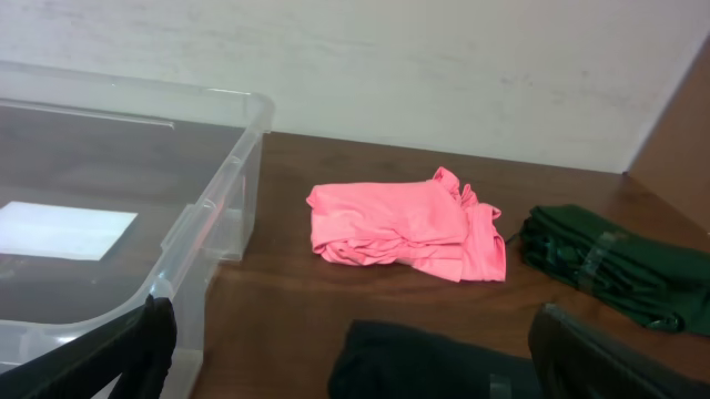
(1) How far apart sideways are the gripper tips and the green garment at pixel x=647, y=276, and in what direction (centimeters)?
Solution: Right by 27.1 centimeters.
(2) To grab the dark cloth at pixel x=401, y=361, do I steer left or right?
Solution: Right.
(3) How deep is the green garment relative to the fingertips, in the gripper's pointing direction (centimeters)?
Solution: About 19.9 centimeters.
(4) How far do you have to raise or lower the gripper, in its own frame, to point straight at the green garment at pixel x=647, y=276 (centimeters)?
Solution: Down by 13.1 centimeters.
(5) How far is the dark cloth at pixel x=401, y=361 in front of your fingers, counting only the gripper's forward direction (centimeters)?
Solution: About 10.6 centimeters.
